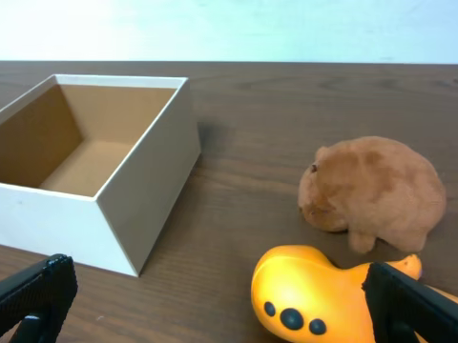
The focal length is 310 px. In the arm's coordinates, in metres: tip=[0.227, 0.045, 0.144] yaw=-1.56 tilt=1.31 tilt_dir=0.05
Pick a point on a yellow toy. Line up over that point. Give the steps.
Yellow toy: at (308, 293)
Where the gripper would land: below the image
Error right in the image ≈ 0.040 m
Error up in the image ≈ 0.045 m
Image right, in the arm's axes = (cos(yaw), sin(yaw)) = (cos(-1.56), sin(-1.56)) = (0.011, -1.000)
Image up, in the arm's axes = (-sin(yaw), cos(yaw)) = (1.000, 0.011)
Move = error right · image right + error up · image up = 0.040 · (0.011, -1.000) + 0.045 · (1.000, 0.011) = (0.045, -0.040) m
New position = tip + move = (0.227, 0.045) + (0.045, -0.040) = (0.272, 0.005) m
Distance to move = √(0.045² + (-0.040)²) = 0.060 m
Already lined up (within 0.02 m)? 0.060 ≥ 0.02, so no
